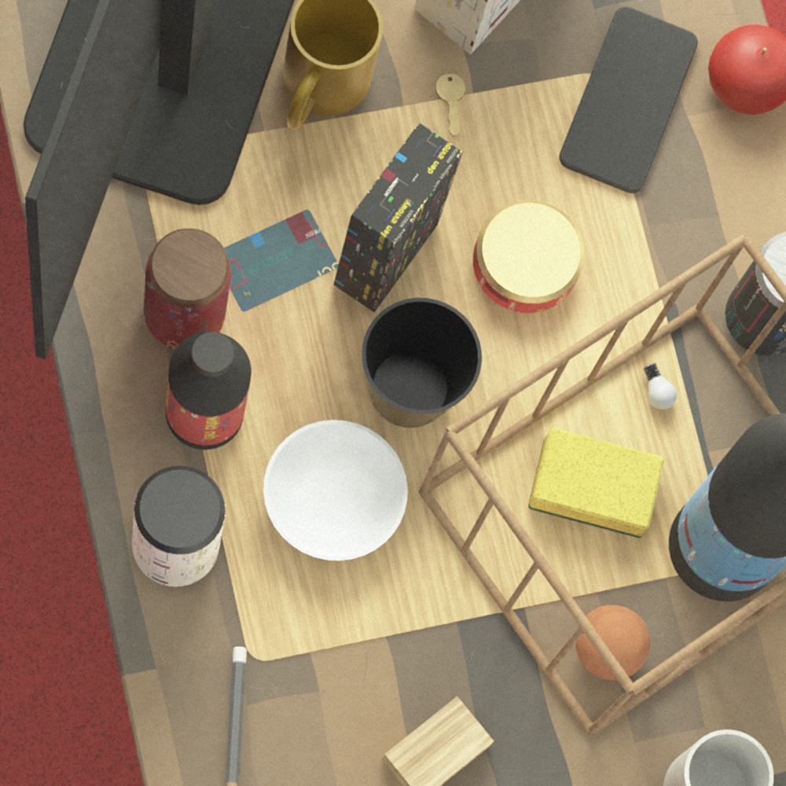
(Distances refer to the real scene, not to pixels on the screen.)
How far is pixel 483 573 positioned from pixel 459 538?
0.033 meters

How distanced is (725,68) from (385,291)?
0.328 meters

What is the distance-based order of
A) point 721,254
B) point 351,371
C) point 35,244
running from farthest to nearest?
point 351,371 > point 721,254 > point 35,244

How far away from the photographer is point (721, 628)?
2.093 meters

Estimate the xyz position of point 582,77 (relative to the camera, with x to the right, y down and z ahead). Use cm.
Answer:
(15.3, -25.5, 239.5)

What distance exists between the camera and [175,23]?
87.24 inches

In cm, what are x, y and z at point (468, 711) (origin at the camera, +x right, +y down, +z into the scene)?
(5.7, 23.9, 222.3)

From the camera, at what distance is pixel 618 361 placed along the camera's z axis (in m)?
2.323

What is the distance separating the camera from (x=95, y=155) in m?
2.096

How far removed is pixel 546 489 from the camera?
7.432 feet

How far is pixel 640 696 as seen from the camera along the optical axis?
2.253 meters

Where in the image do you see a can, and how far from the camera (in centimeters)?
(528, 256), 231.2 centimeters

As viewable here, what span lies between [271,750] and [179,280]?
359mm

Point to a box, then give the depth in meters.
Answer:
(396, 217), 2.168 meters

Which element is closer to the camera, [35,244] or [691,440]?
[35,244]

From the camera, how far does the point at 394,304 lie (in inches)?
87.84

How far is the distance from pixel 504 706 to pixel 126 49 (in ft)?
1.898

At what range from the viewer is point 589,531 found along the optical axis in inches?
90.29

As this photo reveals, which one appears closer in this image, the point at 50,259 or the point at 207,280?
the point at 50,259
